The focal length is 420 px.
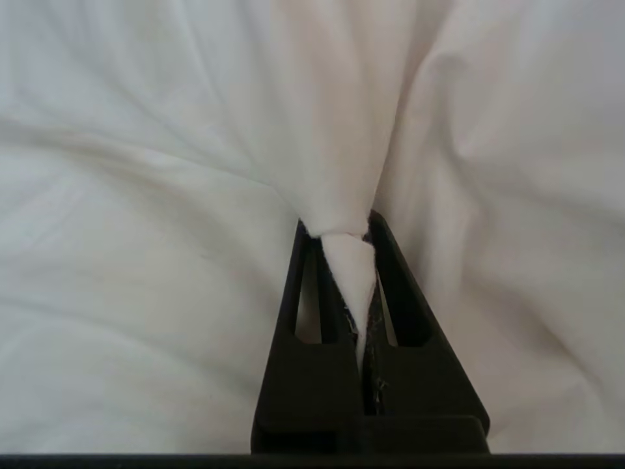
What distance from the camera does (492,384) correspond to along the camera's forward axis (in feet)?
0.52

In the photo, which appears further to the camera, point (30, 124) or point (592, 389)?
point (30, 124)

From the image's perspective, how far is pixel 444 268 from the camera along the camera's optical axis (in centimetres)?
16.5

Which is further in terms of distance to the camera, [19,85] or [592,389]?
[19,85]

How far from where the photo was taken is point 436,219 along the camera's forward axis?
16.7 cm

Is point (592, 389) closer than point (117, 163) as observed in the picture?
Yes

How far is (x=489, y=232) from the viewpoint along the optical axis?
6.57 inches

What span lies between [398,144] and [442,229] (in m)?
0.04

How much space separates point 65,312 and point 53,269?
0.068ft

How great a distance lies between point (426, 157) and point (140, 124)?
12.7 centimetres

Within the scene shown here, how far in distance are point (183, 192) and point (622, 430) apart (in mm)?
200

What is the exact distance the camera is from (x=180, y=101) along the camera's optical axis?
182 millimetres

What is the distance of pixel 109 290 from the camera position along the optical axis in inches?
7.46

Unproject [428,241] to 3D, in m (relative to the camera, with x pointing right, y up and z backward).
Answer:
(0.046, -0.003, -0.167)

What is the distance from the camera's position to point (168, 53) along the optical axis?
18.1 cm

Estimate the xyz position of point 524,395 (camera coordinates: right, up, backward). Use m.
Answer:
(0.081, -0.061, -0.160)

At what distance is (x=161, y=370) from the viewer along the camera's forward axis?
0.18 m

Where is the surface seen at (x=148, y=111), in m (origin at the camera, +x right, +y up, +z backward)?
(-0.073, 0.055, -0.188)

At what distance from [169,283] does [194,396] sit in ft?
0.16

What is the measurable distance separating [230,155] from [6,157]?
0.11 m

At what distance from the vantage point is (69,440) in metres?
0.19
